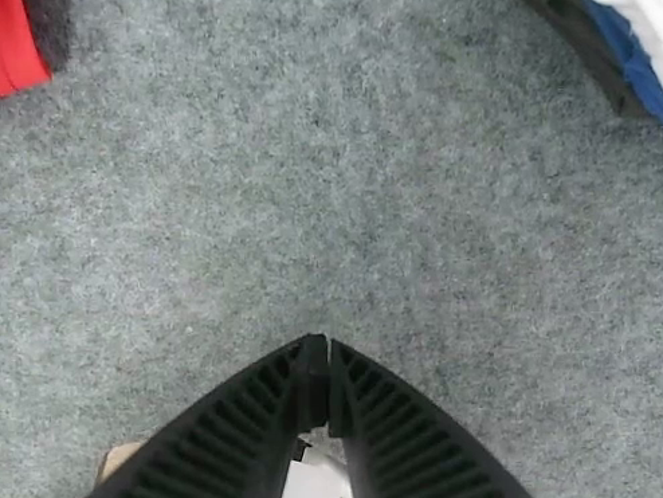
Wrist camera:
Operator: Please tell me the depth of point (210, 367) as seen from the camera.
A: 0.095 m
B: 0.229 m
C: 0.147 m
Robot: B: 0.229 m
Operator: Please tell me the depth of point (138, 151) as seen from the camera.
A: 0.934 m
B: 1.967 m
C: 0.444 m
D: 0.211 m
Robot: D: 0.211 m
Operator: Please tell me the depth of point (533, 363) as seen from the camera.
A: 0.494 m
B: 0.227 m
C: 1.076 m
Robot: B: 0.227 m
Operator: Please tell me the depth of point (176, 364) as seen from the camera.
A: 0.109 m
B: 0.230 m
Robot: B: 0.230 m
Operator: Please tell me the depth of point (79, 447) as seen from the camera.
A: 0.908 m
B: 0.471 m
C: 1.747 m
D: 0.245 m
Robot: D: 0.245 m
